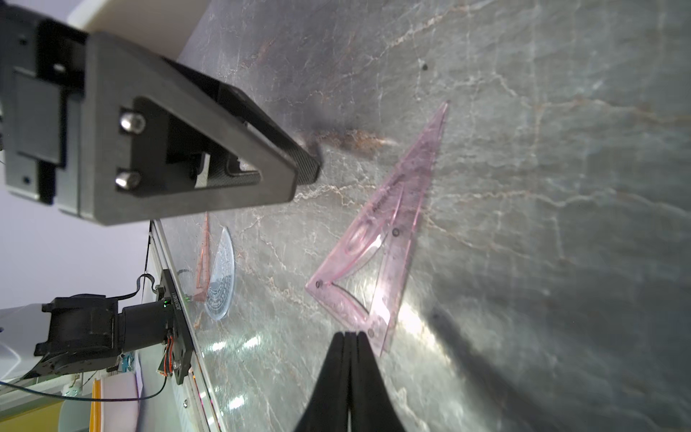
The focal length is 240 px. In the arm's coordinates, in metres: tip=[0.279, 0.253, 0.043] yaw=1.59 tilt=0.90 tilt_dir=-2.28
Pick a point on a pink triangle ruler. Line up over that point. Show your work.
Pink triangle ruler: at (381, 232)
Going straight down, the gripper lands at: (396, 324)
Error right in the picture ~ -0.009 m
Error up in the picture ~ 0.043 m
Picture right, in the arm's axes = (cos(yaw), sin(yaw)) = (cos(1.59), sin(1.59)) = (-0.019, 1.000)
Picture up, in the arm's axes = (-sin(yaw), cos(yaw)) = (-1.000, -0.019)
Move = error right * picture right + error up * picture up = -0.009 * (-0.019, 1.000) + 0.043 * (-1.000, -0.019) = (-0.043, -0.010) m
New position = tip + move = (0.279, 0.253) + (-0.043, -0.010) = (0.236, 0.243) m
Distance to move = sqrt((-0.043)**2 + (-0.010)**2) = 0.044 m
Lined up to begin with (within 0.02 m)? 0.044 >= 0.02, so no
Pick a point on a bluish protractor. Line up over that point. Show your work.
Bluish protractor: at (222, 284)
Going straight down, the gripper lands at: (396, 324)
Error right in the picture ~ -0.223 m
Error up in the picture ~ -0.013 m (measured in the arm's xy plane; from this camera angle, the point appears above the landing spot)
Picture right, in the arm's axes = (cos(yaw), sin(yaw)) = (cos(1.59), sin(1.59)) = (-0.019, 1.000)
Picture up, in the arm's axes = (-sin(yaw), cos(yaw)) = (-1.000, -0.019)
Move = error right * picture right + error up * picture up = -0.223 * (-0.019, 1.000) + (-0.013) * (-1.000, -0.019) = (0.017, -0.223) m
New position = tip + move = (0.279, 0.253) + (0.017, -0.223) = (0.296, 0.030) m
Distance to move = sqrt(0.017**2 + (-0.223)**2) = 0.224 m
Lined up to begin with (within 0.02 m)? 0.224 >= 0.02, so no
